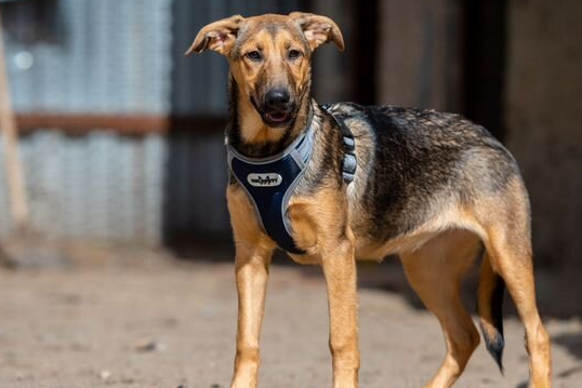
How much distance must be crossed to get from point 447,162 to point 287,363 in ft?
7.45

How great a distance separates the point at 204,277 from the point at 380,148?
5.61 m

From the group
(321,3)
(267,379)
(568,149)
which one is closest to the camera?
(267,379)

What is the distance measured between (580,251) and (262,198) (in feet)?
16.7

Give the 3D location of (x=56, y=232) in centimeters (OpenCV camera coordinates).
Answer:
(-236, 39, 1247)

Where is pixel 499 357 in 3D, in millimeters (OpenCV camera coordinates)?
(1052, 826, 6187)

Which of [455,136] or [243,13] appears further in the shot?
[243,13]

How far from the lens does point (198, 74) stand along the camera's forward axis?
41.3ft

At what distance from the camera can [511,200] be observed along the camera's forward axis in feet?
19.7

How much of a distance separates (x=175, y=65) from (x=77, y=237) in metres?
2.01

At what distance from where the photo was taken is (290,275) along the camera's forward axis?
449 inches

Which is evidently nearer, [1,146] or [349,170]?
[349,170]

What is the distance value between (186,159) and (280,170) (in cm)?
739

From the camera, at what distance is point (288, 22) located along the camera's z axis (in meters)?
5.48

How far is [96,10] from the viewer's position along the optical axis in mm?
12467

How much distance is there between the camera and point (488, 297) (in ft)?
20.4

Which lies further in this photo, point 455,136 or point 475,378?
point 475,378

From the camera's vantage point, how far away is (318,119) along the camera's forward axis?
18.5ft

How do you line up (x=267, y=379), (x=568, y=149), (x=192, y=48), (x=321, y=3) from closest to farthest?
(x=192, y=48), (x=267, y=379), (x=568, y=149), (x=321, y=3)

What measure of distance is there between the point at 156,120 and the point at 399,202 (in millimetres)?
6953

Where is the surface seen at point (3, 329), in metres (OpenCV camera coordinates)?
(-2.07, 0.97, 8.91)

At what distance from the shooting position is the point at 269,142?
5.39 m

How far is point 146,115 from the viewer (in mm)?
12529
